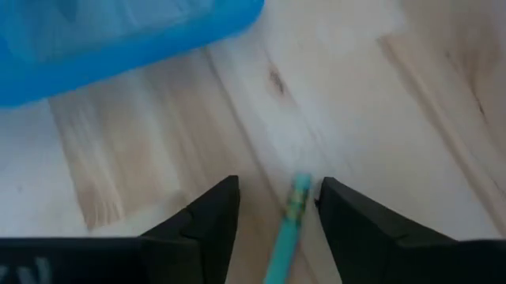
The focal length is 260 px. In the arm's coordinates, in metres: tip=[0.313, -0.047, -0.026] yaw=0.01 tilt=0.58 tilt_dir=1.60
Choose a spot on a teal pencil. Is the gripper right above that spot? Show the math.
Teal pencil: pixel (278, 270)
Going straight down, the gripper lands at: (277, 187)
Offset right in the image ~ -0.001 m
Offset up in the image ~ -0.031 m
Image right, in the arm's axes = (cos(yaw), sin(yaw)) = (cos(0.01), sin(0.01)) = (1.000, 0.010)
Image up, in the arm's axes = (-sin(yaw), cos(yaw)) = (-0.010, 1.000)
Move = offset right * image right + offset up * image up = -0.001 * (1.000, 0.010) + (-0.031) * (-0.010, 1.000) = (-0.001, -0.031) m
Target = tip + move = (0.313, -0.047) + (-0.001, -0.031) = (0.312, -0.078) m
Distance to move = sqrt((-0.001)**2 + (-0.031)**2) = 0.031 m
Lined up (within 0.02 m)? 0.031 >= 0.02, so no
